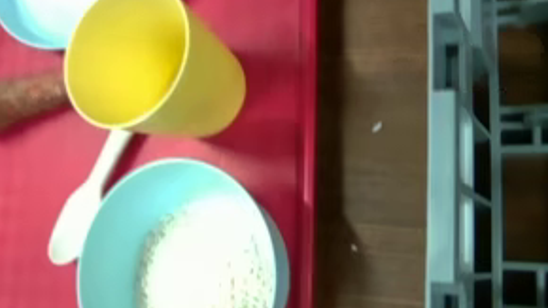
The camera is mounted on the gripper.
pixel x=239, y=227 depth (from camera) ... 33.8 cm.
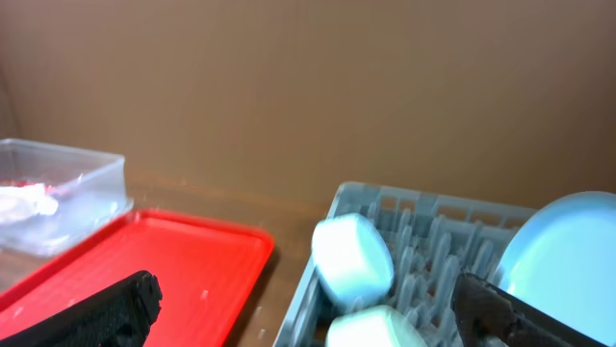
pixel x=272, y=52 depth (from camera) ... 58.8 cm.
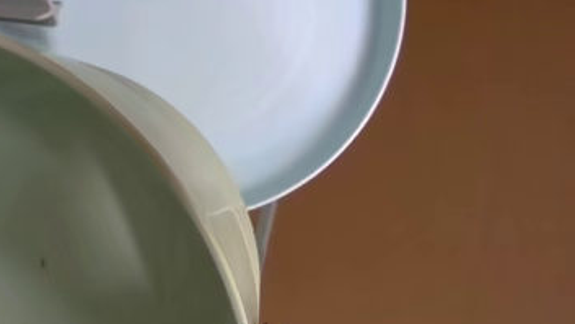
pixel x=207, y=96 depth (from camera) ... 24.0 cm.
